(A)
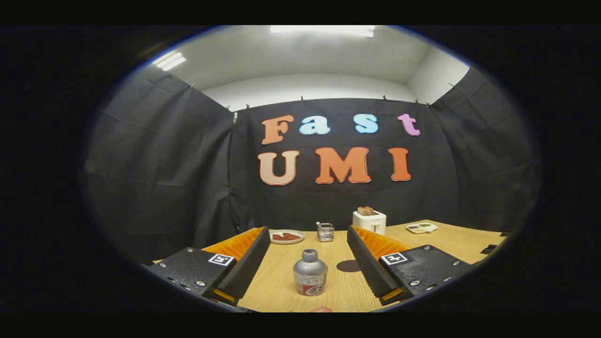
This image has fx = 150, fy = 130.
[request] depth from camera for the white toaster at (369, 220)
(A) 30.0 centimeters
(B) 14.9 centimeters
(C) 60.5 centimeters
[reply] C
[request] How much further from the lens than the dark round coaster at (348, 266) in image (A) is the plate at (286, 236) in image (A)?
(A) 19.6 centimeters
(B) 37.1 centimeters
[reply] B
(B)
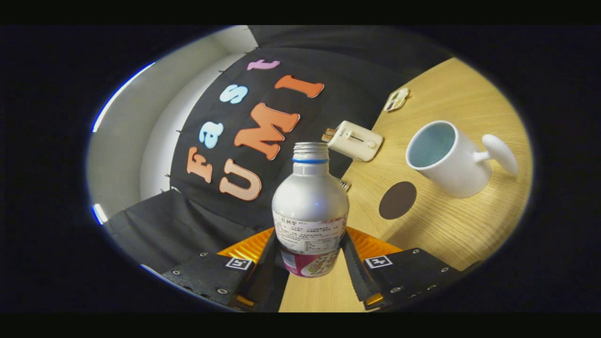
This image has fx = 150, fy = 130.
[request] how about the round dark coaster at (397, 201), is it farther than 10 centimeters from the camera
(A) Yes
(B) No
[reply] A
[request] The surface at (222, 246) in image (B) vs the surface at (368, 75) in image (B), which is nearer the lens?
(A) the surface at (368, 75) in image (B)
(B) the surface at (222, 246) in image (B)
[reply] A
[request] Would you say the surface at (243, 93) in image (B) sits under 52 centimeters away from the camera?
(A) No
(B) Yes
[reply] A
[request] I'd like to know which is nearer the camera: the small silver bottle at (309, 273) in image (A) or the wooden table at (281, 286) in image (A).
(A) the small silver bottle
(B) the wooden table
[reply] A
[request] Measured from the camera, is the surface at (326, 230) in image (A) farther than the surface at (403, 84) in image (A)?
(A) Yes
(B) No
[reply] B
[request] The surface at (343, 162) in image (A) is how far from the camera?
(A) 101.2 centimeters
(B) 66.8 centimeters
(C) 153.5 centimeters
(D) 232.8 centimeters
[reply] A
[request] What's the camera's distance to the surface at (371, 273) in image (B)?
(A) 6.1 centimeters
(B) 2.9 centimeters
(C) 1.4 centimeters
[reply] A
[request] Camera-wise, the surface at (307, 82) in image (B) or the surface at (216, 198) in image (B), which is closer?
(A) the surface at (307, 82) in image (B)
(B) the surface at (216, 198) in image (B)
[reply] A
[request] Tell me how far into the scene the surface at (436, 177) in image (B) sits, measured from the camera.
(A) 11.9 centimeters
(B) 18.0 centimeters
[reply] A
